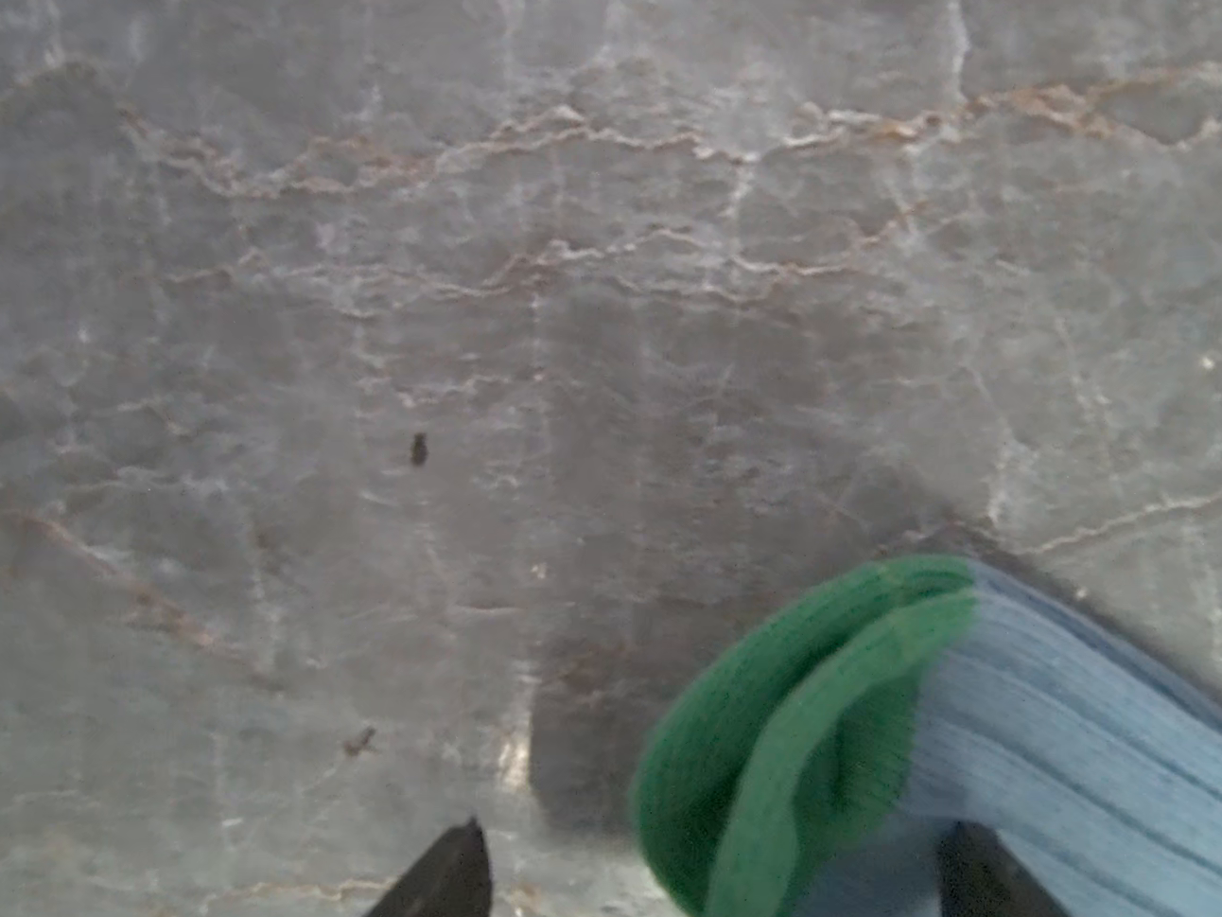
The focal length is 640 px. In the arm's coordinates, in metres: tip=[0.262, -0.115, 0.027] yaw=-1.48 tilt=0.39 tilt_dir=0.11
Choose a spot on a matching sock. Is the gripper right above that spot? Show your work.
Matching sock: at (922, 702)
Going straight down, the gripper lands at: (701, 826)
Offset right in the picture ≈ 0.036 m
Offset up in the picture ≈ 0.019 m
Picture right, in the arm's axes = (cos(yaw), sin(yaw)) = (cos(-1.48), sin(-1.48)) = (0.091, -0.996)
Picture up, in the arm's axes = (-sin(yaw), cos(yaw)) = (0.996, 0.091)
Move = offset right × picture right + offset up × picture up = 0.036 × (0.091, -0.996) + 0.019 × (0.996, 0.091) = (0.022, -0.034) m
Target = tip + move = (0.262, -0.115) + (0.022, -0.034) = (0.284, -0.149) m
Distance to move = √(0.022² + (-0.034)²) = 0.040 m
Lined up (within 0.02 m)? 0.040 ≥ 0.02, so no
